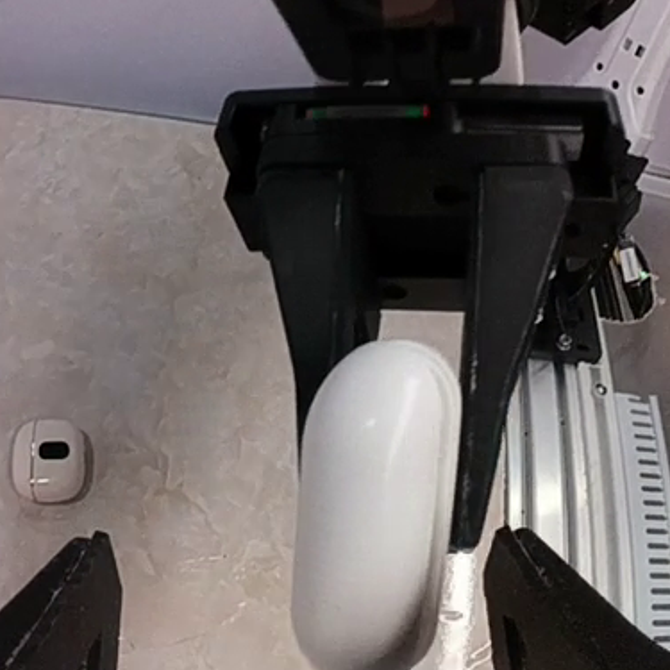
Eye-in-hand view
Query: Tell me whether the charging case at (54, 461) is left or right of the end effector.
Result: Left
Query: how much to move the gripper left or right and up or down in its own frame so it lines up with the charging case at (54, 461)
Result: Left by 5.6 in; down by 6.8 in
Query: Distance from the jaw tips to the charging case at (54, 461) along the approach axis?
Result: Approximately 7.5 in
